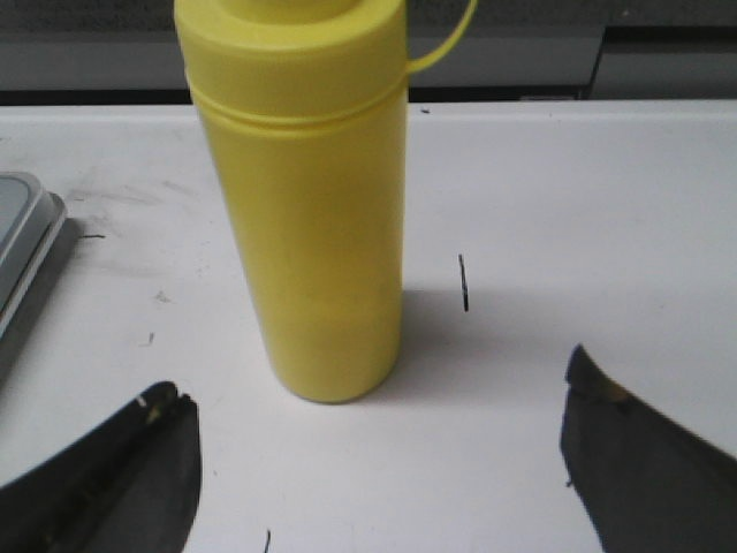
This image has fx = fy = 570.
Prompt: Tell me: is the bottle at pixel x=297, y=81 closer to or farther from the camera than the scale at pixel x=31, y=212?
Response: Closer.

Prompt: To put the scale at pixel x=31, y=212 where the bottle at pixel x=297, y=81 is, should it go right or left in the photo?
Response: Right.

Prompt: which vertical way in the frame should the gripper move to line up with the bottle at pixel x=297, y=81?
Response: Up.

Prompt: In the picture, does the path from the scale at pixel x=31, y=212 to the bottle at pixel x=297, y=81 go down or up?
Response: Up.

